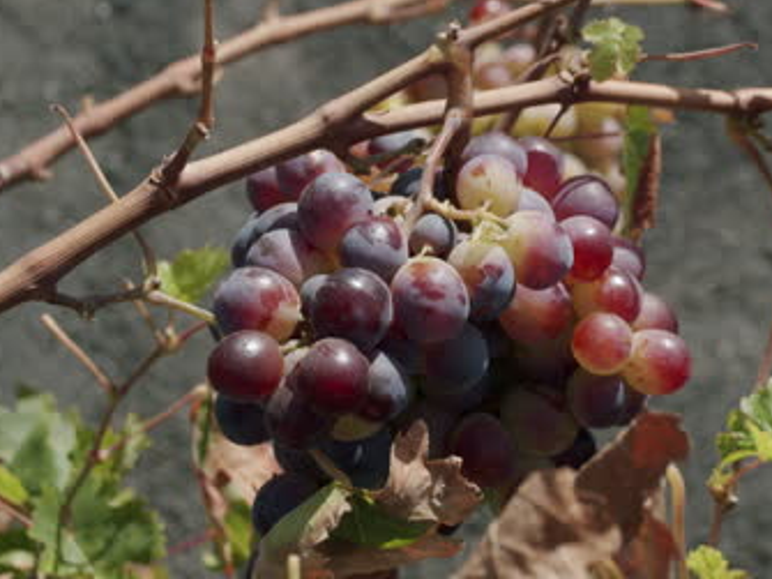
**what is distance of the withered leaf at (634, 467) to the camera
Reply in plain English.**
Its depth is about 43.3 cm.

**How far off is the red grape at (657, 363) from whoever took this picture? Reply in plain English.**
I'd estimate 45.3 cm.

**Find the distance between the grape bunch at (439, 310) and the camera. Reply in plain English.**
41.2 cm, roughly.

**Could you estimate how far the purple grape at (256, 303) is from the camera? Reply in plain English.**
Approximately 41.8 cm.

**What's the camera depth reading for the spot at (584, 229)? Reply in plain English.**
It's about 44.4 cm away.

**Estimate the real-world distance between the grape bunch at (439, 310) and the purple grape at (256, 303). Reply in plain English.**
Estimated: 3.9 cm.

